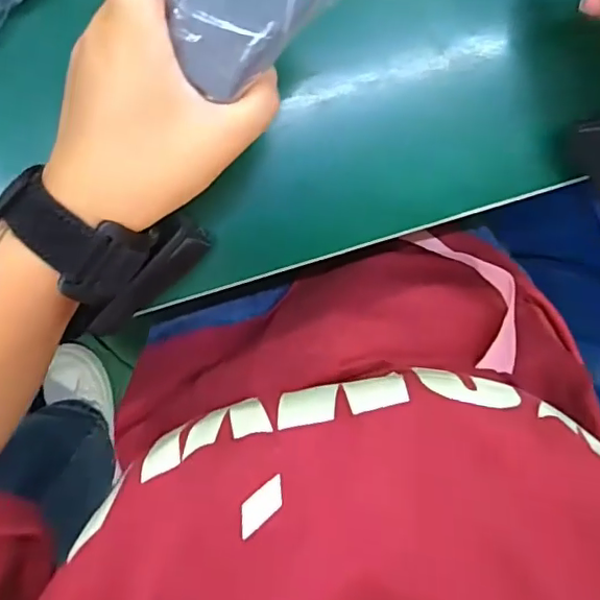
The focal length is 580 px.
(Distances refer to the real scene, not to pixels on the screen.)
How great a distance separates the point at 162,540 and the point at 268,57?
0.599 ft

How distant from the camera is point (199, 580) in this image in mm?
219

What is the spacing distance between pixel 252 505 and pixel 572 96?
11.91 inches

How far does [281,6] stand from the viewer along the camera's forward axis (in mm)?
190

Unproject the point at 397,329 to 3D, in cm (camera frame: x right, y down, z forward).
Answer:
(6.2, 1.3, 38.9)

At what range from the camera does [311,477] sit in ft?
0.782

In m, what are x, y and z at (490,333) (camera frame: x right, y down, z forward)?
(0.119, 0.015, 0.378)

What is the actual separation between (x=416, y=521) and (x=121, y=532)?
0.110 meters

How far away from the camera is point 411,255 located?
430 mm

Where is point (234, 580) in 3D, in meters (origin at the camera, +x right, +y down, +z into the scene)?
(-0.023, 0.089, 0.217)

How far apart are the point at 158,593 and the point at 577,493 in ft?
0.469

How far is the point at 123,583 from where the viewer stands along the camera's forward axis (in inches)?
8.69

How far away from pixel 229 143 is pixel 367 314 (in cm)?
20.2

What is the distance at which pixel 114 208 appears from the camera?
22.1 cm

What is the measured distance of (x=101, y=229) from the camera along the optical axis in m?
0.222

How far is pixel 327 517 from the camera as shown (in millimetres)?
226

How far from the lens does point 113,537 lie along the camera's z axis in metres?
0.238

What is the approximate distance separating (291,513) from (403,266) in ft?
0.756
